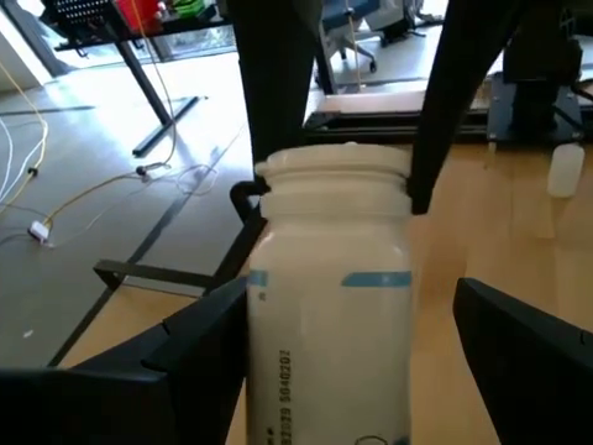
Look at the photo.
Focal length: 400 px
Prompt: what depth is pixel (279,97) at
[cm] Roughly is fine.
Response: 12 centimetres

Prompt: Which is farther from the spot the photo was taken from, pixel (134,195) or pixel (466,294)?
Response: pixel (134,195)

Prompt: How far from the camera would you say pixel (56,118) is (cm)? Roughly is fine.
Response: 345 centimetres

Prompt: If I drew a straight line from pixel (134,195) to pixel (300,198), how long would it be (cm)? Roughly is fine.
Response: 228 centimetres

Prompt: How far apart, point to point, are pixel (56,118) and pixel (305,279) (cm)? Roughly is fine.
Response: 401 centimetres

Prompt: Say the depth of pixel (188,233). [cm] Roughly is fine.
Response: 181 centimetres

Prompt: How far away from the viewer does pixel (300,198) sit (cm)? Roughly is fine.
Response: 9 centimetres

